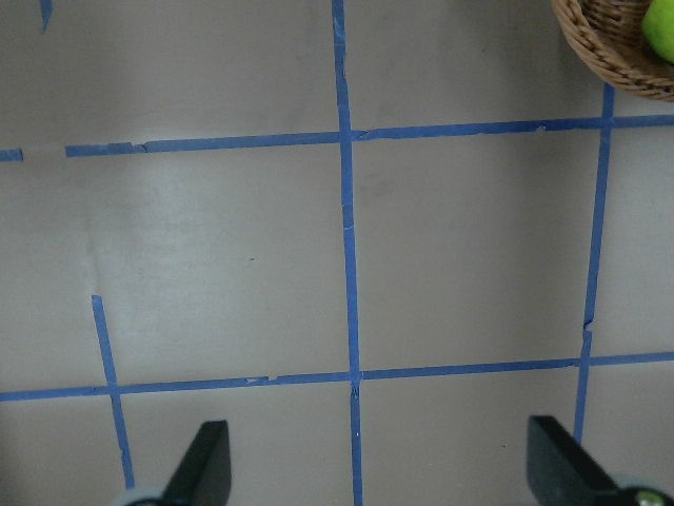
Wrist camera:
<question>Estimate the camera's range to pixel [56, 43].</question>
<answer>41.0 centimetres</answer>
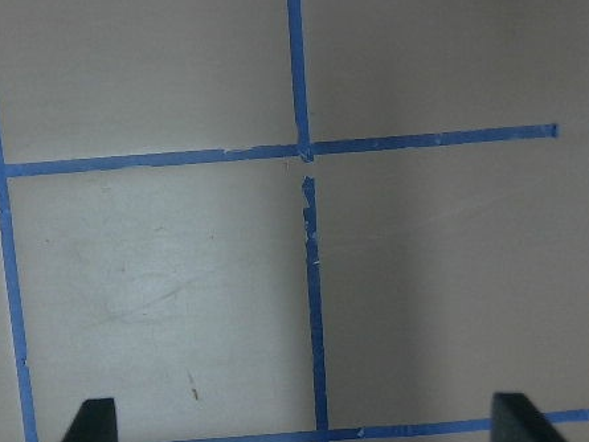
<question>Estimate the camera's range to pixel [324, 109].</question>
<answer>47.3 centimetres</answer>
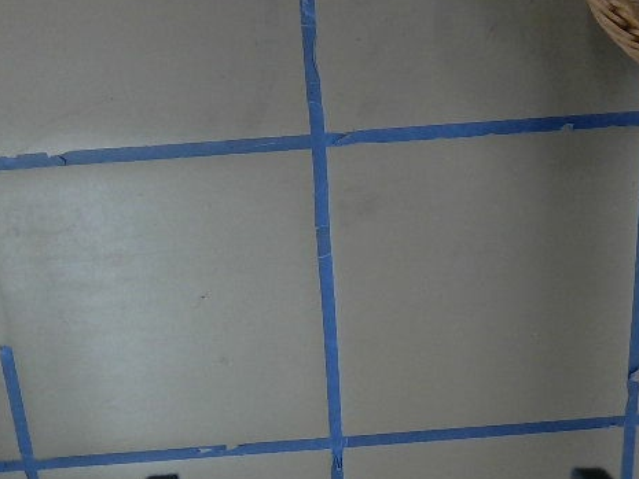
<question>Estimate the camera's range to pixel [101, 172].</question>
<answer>45.2 centimetres</answer>
